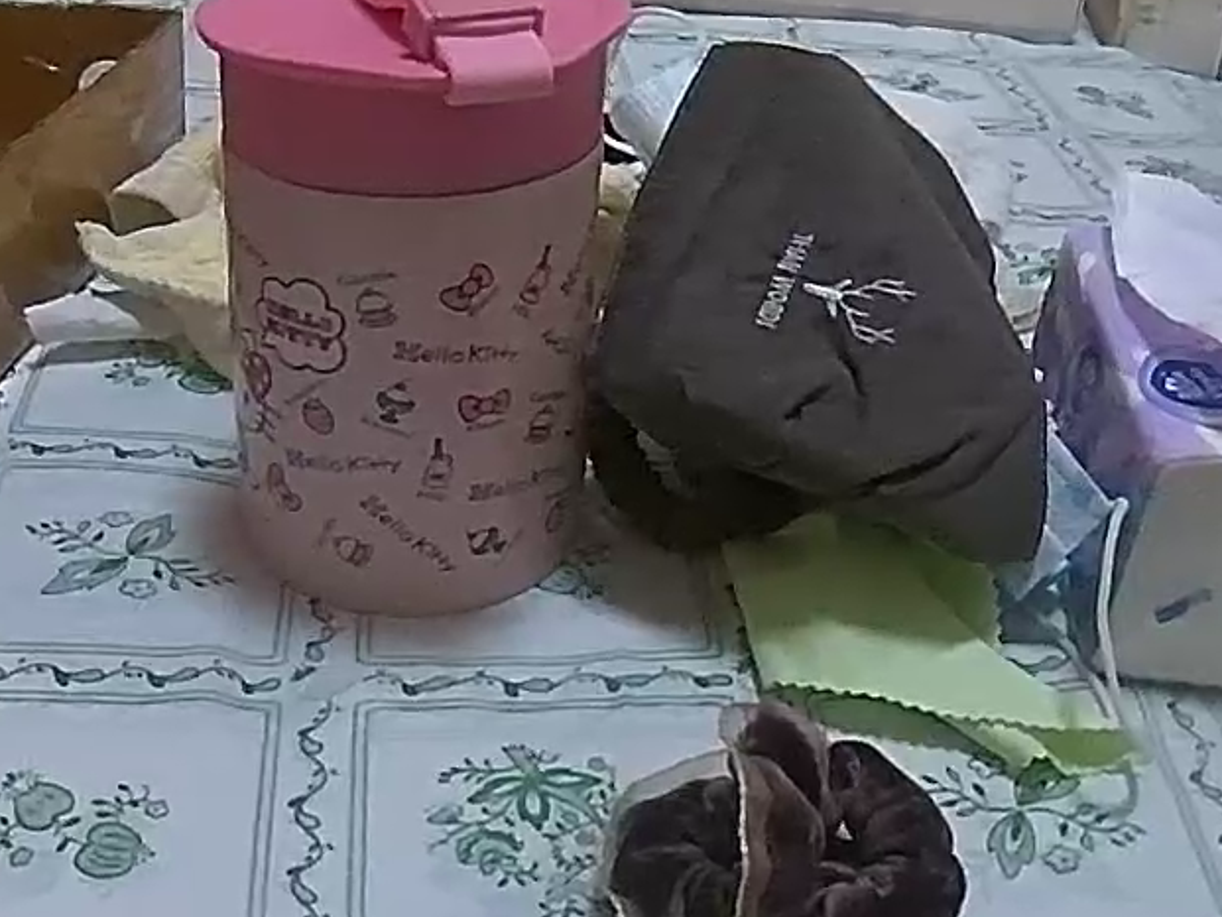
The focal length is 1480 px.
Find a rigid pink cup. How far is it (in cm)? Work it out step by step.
Position in the image: (406, 292)
Endpoints: (229, 289), (594, 256)
Apparent span = √((594 - 229)² + (289 - 256)²) = 366 px
Real span ≈ 7.8 cm
Distance = focal length · real span / apparent span = 1480 · 7.8 / 366 = 31.5 cm
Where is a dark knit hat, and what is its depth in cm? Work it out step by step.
Position in the image: (819, 311)
Endpoints: (609, 289), (1006, 312)
Apparent span = √((1006 - 609)² + (312 - 289)²) = 398 px
Real span ≈ 9.4 cm
Distance = focal length · real span / apparent span = 1480 · 9.4 / 398 = 35.0 cm
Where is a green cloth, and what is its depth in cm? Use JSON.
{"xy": [898, 646], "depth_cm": 32.5}
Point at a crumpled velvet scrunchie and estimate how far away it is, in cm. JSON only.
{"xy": [780, 872], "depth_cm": 24.8}
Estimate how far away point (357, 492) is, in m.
0.319
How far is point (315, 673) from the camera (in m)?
0.320
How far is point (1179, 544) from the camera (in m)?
0.308
